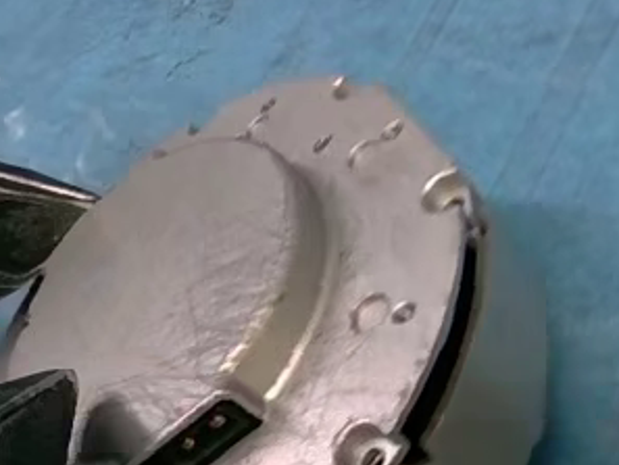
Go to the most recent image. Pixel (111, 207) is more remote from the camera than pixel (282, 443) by 0.042 metres.
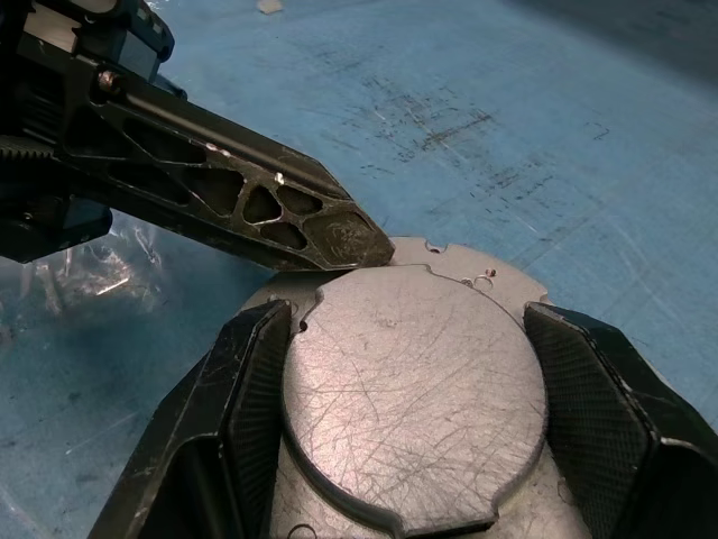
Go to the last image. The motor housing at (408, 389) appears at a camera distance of 0.086 metres.
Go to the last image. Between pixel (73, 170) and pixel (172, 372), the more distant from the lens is pixel (172, 372).
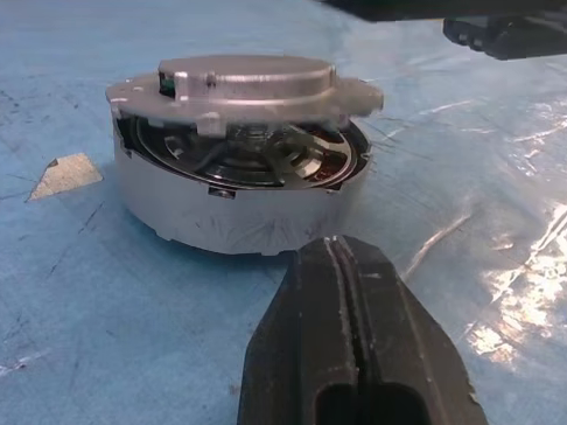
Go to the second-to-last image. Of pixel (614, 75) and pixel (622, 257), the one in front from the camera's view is pixel (622, 257).
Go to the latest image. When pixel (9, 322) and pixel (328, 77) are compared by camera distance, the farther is pixel (328, 77).
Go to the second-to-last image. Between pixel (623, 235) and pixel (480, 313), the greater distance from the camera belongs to pixel (623, 235).
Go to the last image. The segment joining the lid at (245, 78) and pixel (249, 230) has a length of 0.043 metres.
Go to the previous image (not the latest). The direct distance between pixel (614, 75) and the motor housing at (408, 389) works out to 0.308 metres.
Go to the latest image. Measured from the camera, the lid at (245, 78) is 0.129 metres away.
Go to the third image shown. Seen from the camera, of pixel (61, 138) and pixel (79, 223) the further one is pixel (61, 138).
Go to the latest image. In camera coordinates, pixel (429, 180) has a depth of 0.234 metres.
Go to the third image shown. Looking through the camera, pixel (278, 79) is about 0.132 metres away.
